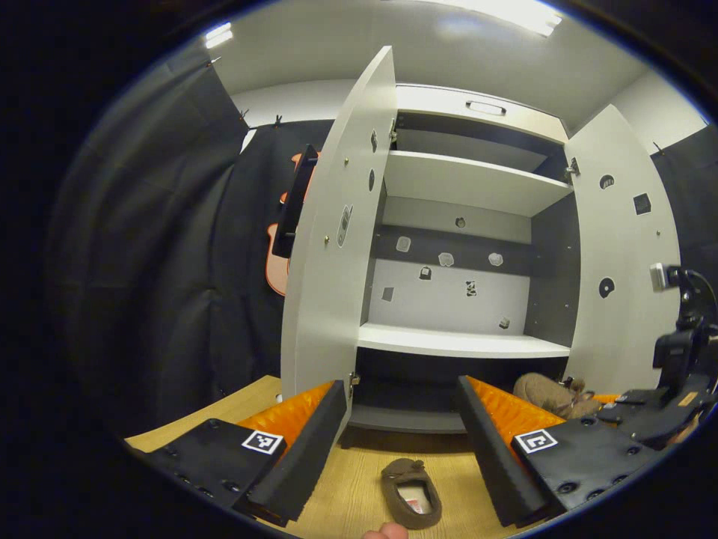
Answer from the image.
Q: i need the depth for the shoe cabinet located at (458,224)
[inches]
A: The camera is 23.2 inches from the shoe cabinet located at (458,224).
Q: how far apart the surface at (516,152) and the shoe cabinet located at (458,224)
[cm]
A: Looks like 33.6 centimeters.
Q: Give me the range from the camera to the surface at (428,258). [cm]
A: Around 59.7 centimeters.
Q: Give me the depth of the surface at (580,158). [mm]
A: The camera is 320 millimeters from the surface at (580,158).
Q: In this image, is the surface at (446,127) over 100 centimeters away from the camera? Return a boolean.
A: false
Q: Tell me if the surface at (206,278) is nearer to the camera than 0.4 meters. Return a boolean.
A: false
